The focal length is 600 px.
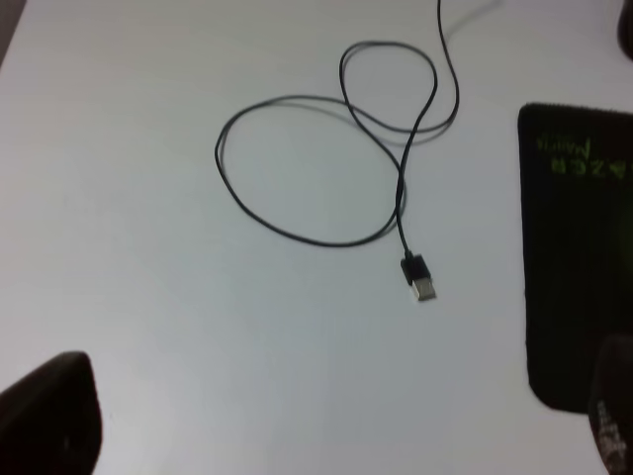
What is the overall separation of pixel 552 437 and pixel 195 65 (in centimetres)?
38.2

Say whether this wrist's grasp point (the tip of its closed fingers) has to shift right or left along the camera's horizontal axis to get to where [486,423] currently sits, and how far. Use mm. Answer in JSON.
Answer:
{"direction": "right", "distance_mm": 91}

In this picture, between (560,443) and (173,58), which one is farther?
(173,58)

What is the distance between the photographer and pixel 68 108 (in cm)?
46.9

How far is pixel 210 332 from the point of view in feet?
1.216

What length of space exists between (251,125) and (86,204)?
13.5 centimetres

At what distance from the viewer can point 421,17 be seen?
21.46 inches

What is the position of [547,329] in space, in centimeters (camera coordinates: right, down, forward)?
(14.1, 5.5, 37.9)

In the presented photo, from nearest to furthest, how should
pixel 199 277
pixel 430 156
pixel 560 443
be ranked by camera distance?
pixel 560 443 → pixel 199 277 → pixel 430 156

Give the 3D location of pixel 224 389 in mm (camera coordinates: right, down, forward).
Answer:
(-57, 86, 351)

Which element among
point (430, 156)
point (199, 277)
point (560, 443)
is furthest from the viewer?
point (430, 156)

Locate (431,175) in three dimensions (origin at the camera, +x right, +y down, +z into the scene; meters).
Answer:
(0.082, -0.049, 0.446)

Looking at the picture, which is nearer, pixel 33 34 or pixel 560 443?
pixel 560 443

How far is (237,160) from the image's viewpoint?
447 mm

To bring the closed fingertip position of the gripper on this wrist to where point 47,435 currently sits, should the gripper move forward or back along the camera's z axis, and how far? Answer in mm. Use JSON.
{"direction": "back", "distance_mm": 22}

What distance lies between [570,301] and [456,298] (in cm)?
7.2

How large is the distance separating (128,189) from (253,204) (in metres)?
0.090

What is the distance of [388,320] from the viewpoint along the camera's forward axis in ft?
1.245

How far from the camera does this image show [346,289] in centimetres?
39.1

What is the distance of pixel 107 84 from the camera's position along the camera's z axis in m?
0.485

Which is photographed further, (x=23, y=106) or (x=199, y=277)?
(x=23, y=106)

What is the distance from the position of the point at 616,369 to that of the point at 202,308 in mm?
297

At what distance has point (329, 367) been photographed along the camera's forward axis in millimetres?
361

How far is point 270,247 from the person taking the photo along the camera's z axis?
0.407m

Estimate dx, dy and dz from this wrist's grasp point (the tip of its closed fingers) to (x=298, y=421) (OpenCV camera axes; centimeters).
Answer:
(-1.7, 7.2, 21.9)

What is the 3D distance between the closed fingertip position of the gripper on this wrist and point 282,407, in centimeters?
23.4

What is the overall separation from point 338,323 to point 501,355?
0.333 ft
